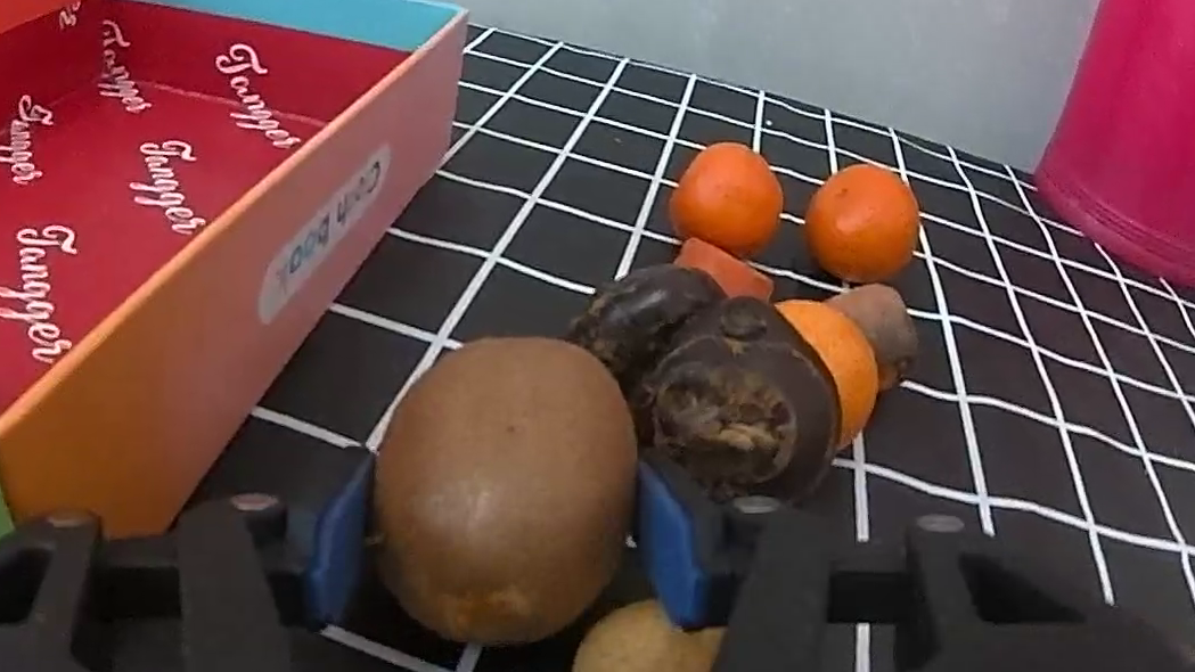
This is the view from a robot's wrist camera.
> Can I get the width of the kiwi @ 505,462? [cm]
3.9 cm
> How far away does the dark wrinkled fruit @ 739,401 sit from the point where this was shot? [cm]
16.4 cm
